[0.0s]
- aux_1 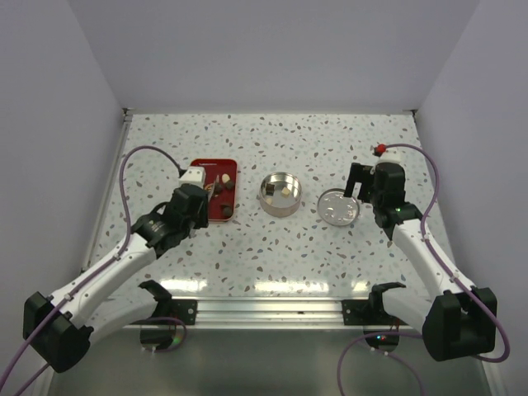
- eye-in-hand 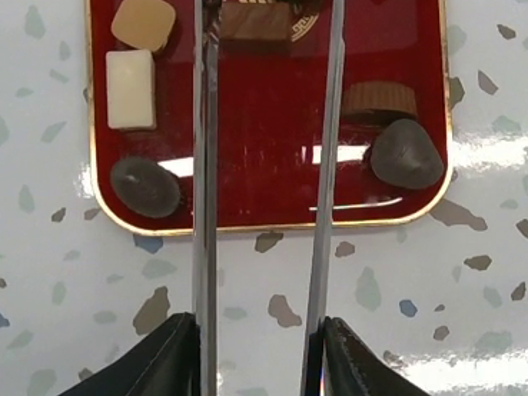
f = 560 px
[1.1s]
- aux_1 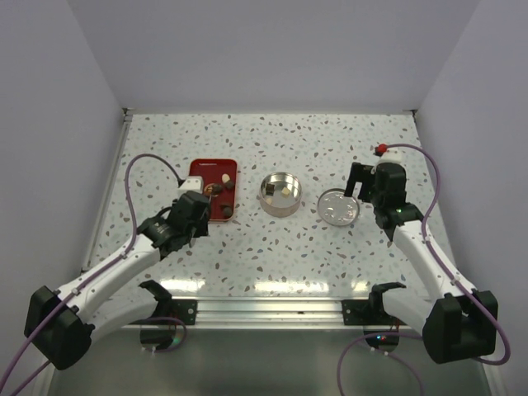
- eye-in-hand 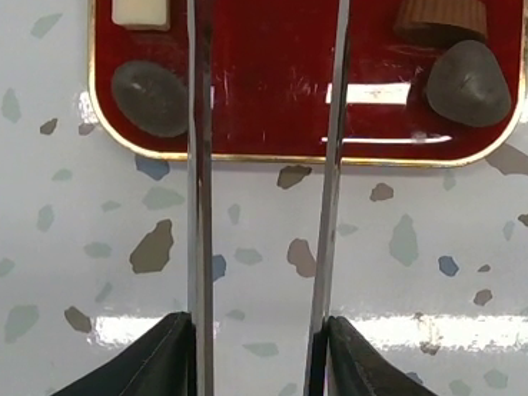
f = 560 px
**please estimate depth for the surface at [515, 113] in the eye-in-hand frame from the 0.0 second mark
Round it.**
Depth: 28 cm.

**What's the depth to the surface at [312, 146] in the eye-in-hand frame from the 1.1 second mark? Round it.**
I'd estimate 23 cm.

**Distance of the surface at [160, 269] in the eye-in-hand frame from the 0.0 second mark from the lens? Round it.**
I'd say 28 cm.

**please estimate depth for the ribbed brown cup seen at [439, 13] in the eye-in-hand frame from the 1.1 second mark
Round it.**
It's about 21 cm away.

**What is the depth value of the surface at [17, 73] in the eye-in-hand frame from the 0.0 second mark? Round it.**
Approximately 29 cm.

